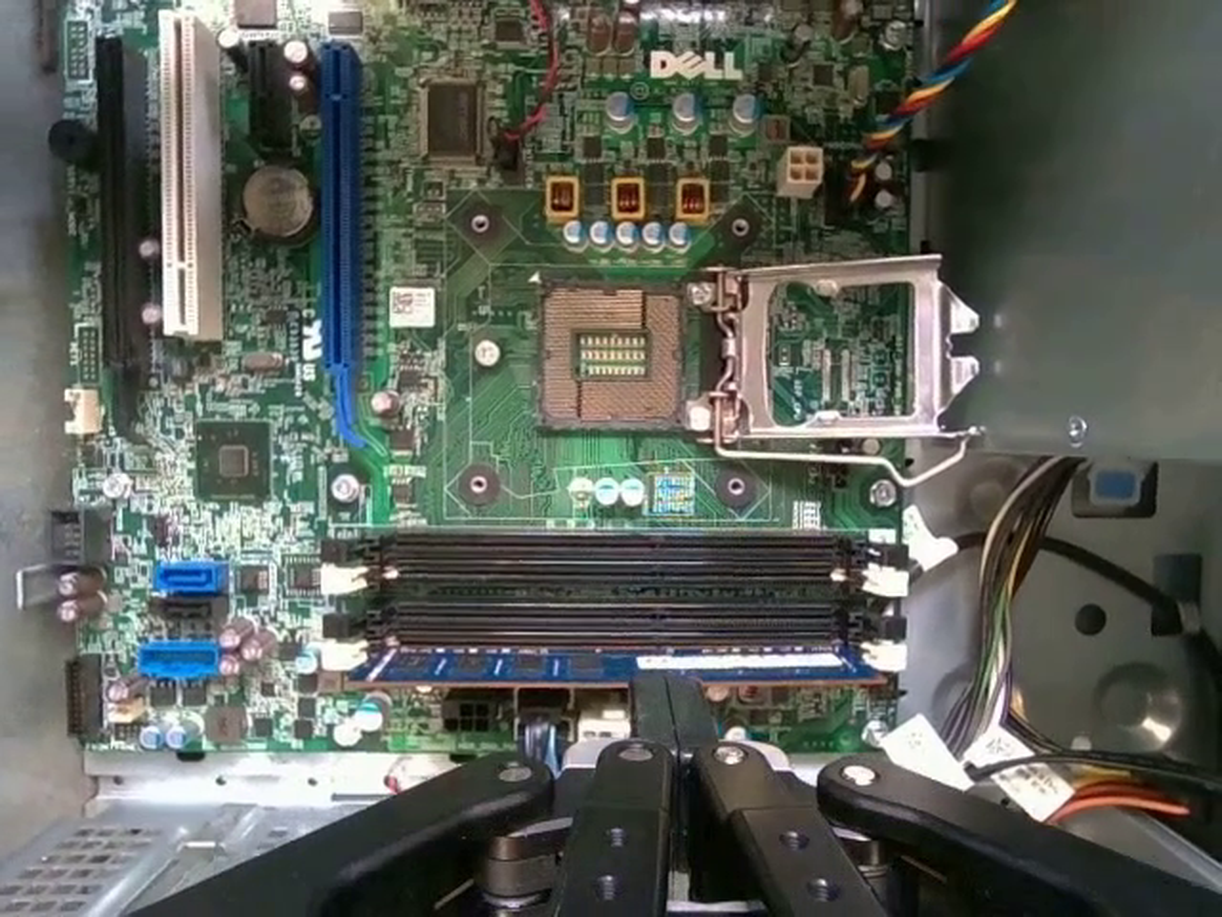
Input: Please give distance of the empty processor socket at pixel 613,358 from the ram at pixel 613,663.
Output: 86 mm
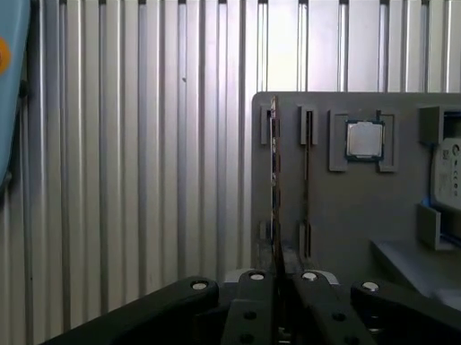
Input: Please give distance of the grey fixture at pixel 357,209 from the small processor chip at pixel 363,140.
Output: 68 mm
